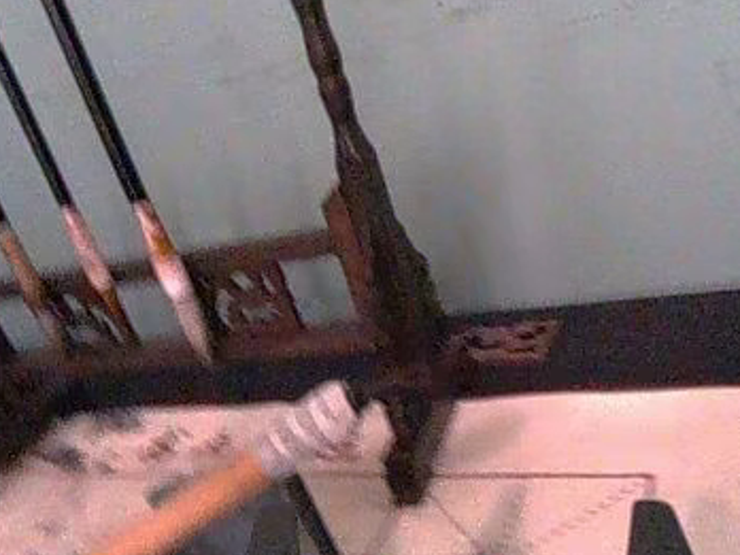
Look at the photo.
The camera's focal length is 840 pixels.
Prompt: Which sits in front relative to the camera, point 307,11 or the brush located at 179,522?
Response: the brush located at 179,522

Prompt: Tell me the distance from the viewpoint to point 660,428.
Response: 13 inches

Prompt: what's the real distance the brush located at 179,522 to point 660,428
Response: 8 inches

Prompt: Which is nearer to us in this shot, point 381,237 or point 43,460?
Response: point 381,237

Prompt: How far from the camera would you say point 485,237 is?
Response: 18 inches

Prompt: Judge whether point 464,417 lies more than 30 inches away from the camera.
Response: no

